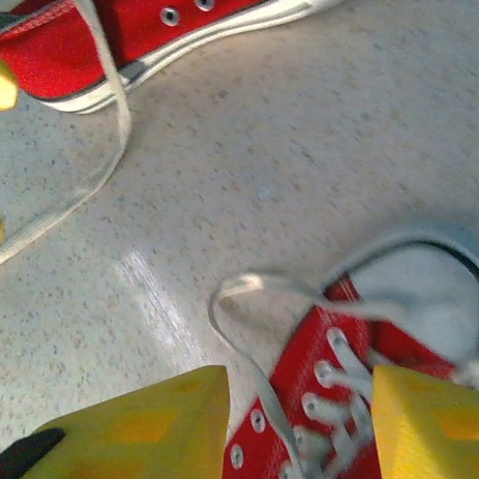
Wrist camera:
<question>In the camera image, which way does the gripper travel when it goes straight from the eyelet at (204, 0) over to the shoe at (411, 302): left or right?
a: right b: left</question>
<answer>a: right</answer>
<question>Sliding a ruler held flat across the picture from its bottom edge upward, which of the shoe at (411, 302) or the eyelet at (204, 0) does the ruler reach first?
a: the eyelet b: the shoe</question>
<answer>b: the shoe</answer>
<question>If a wiper moved leftward across the whole photo, which would it pass later, the shoe at (411, 302) or the eyelet at (204, 0)?
a: the eyelet b: the shoe</question>
<answer>a: the eyelet</answer>
<question>Suppose the picture is drawn on a screen starting at its bottom row. Which shows up first, the shoe at (411, 302) or the eyelet at (204, 0)?
a: the eyelet b: the shoe</question>
<answer>b: the shoe</answer>
